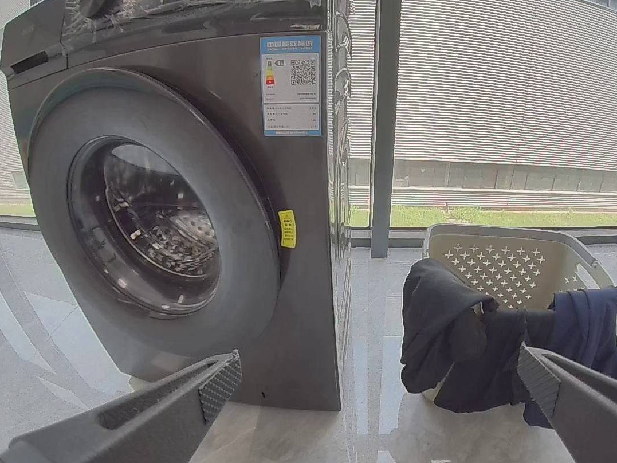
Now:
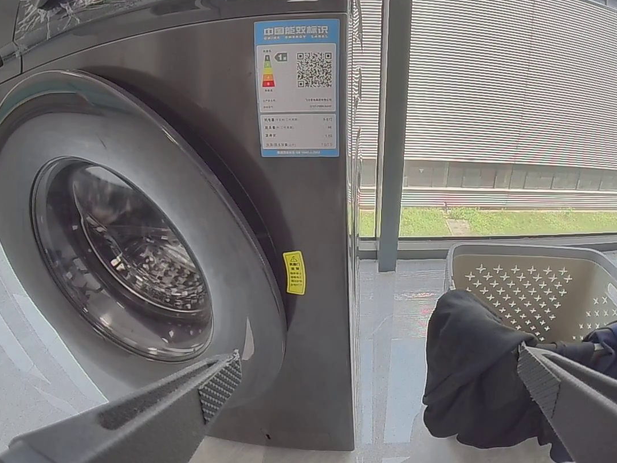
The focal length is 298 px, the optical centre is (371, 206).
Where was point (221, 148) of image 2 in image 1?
[234, 130]
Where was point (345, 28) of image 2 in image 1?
[324, 42]
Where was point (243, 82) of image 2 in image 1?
[251, 80]
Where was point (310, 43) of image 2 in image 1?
[300, 52]
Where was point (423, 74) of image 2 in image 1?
[420, 76]
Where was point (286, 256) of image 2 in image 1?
[281, 214]
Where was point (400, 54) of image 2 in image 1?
[390, 55]
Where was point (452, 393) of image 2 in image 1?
[422, 348]
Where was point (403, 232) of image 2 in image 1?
[398, 224]
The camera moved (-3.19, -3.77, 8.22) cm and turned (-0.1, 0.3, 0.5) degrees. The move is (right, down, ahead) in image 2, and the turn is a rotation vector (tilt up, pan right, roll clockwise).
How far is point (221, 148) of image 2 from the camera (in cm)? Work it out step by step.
Match in image 1: (234, 130)
Lens distortion: too large to triangulate
Estimated depth ~ 24.2 cm
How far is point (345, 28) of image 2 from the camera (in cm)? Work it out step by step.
Match in image 1: (324, 42)
Lens distortion: too large to triangulate
Estimated depth ~ 20.7 cm
